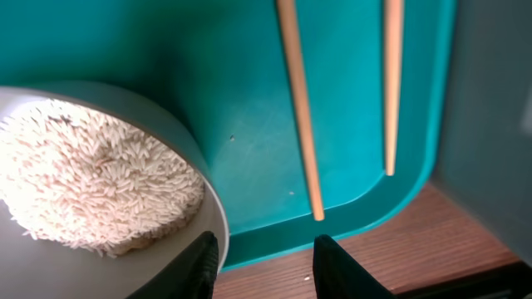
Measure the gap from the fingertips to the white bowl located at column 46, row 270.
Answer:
4.7in
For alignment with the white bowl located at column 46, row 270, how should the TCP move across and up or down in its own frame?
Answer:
left by 4.3in / down by 1.6in
